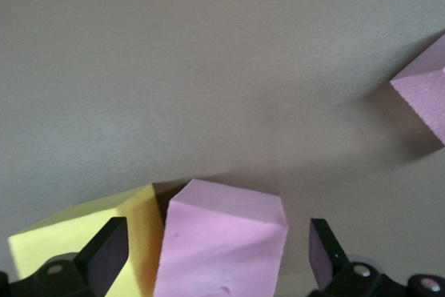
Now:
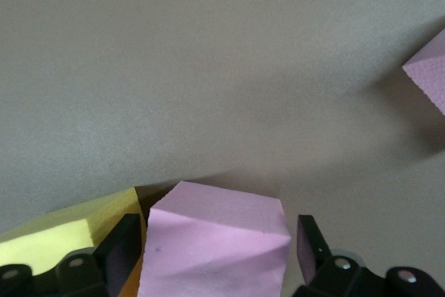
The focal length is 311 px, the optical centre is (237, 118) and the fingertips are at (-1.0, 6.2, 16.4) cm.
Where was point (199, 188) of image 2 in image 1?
[209, 185]
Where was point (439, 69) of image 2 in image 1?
[419, 85]
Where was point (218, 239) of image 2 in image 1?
[226, 227]
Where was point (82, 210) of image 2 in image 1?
[104, 203]
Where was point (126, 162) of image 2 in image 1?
[144, 161]
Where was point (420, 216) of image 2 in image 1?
[405, 214]
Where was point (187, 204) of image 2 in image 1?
[200, 198]
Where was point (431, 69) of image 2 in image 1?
[413, 85]
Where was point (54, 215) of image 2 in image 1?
[81, 207]
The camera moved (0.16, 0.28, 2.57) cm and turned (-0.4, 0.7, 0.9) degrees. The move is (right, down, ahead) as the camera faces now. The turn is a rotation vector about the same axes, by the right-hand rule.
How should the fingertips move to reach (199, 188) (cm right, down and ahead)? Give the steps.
Same point in image 1: (209, 185)
Lens distortion: small
Without the rotation = (209, 185) rotated by (0.4, -0.7, -0.9) degrees = (206, 183)
Parallax in x = 206 − 199 = 7 px, too small to triangulate
Depth by eye ≈ 18.4 cm
Right of the camera = (x − centre x) × depth ÷ focal length = (199 − 237) × 18.4 ÷ 311 = -2.2 cm
Down from the camera = (y − centre y) × depth ÷ focal length = (188 − 118) × 18.4 ÷ 311 = 4.1 cm
Offset = (right, down, depth) − fingertips = (-2.2, 4.1, 18.4) − (-1.0, 6.2, 16.4) = (-1.2, -2.1, 2.0) cm
Is that point where the fingertips would close? no
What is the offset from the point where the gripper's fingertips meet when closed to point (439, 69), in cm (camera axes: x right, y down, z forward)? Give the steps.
Same point in image 1: (419, 85)
Lens distortion: small
Without the rotation = (419, 85) rotated by (0.4, -0.7, -0.9) degrees = (414, 80)
Parallax in x = 414 − 439 = -25 px
Pixels from centre = 414 − 237 = 177 px
Depth = (focal length × move right − pixels from centre × move ahead) ÷ parallax = (311 × 0.16 − 177 × 2.57) ÷ (-25) = (49.76 − 454.89) ÷ (-25) = -405.13 ÷ (-25) = 16.2 cm
Right of the camera = (x − centre x) × depth ÷ focal length = (439 − 237) × 16.2 ÷ 311 = 10.5 cm
Down from the camera = (y − centre y) × depth ÷ focal length = (69 − 118) × 16.2 ÷ 311 = -2.6 cm
Offset = (right, down, depth) − fingertips = (10.5, -2.6, 16.2) − (-1.0, 6.2, 16.4) = (11.5, -8.8, -0.2) cm
Is that point where the fingertips would close? no
